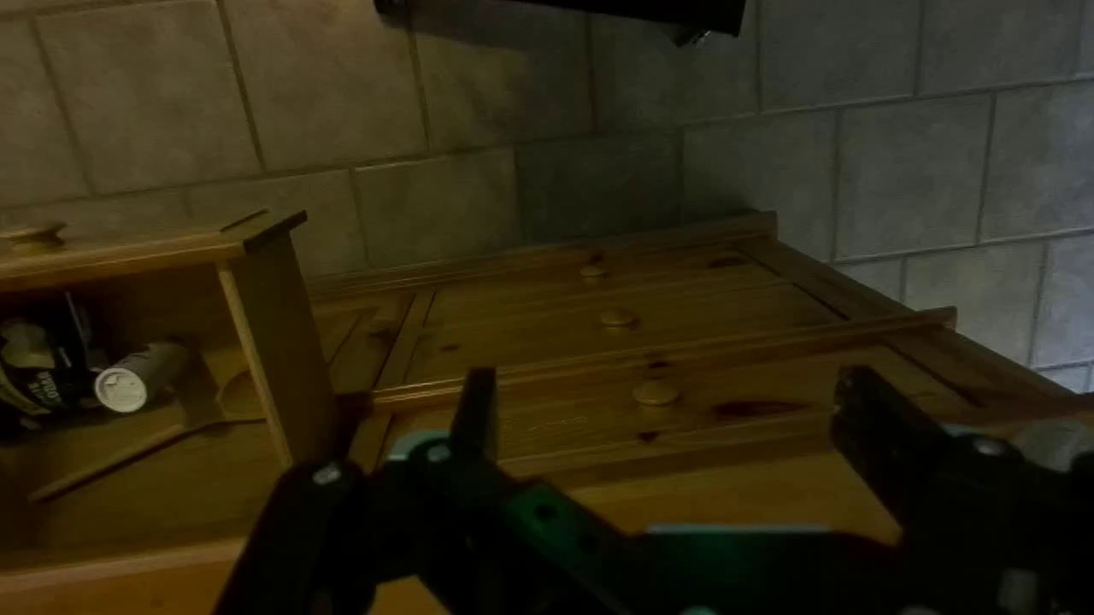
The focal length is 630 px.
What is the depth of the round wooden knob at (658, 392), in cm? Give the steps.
Physical size ~ 4.5 cm
Edge pixels: (632, 392), (679, 392)
Size in the image = 679 - 632 = 47 px
Distance from the camera = focal length * physical size / size in the image = 630 * 4.5 / 47 = 60.3 cm
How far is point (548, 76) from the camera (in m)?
1.135
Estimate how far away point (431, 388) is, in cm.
68.5
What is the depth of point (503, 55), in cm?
111.8
